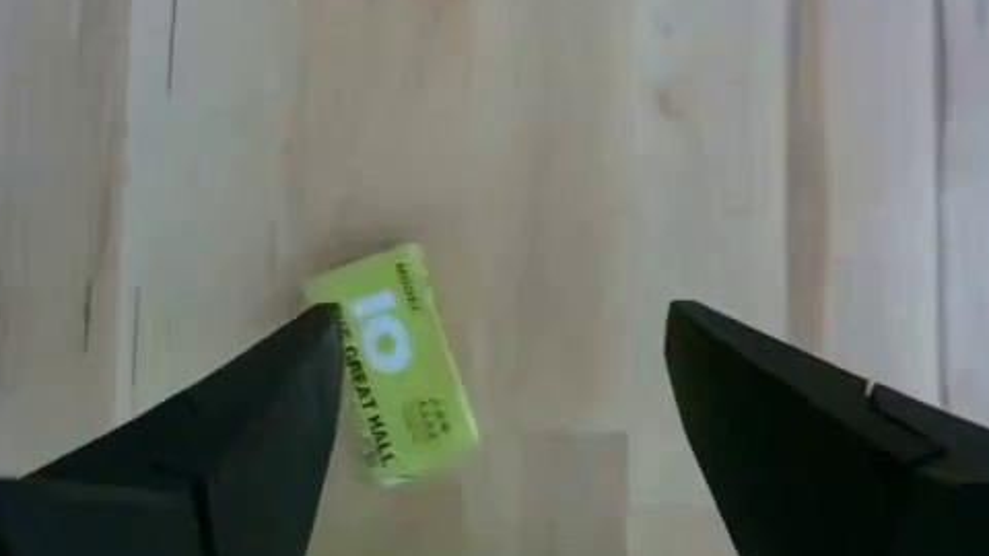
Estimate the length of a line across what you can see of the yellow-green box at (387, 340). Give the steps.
True size ≈ 5.4 cm
Edges: (359, 261), (434, 472)
Apparent size = √((434 - 359)² + (472 - 261)²) = 224 px
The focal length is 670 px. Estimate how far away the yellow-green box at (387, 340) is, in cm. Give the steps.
Depth = focal length × true size / apparent size = 670 × 5.4 / 224 = 16.2 cm
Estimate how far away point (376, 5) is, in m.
0.179
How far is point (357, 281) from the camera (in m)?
0.163
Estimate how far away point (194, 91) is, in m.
0.175
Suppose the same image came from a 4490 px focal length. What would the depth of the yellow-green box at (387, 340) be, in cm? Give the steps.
Depth = focal length × true size / apparent size = 4490 × 5.4 / 224 = 108.2 cm
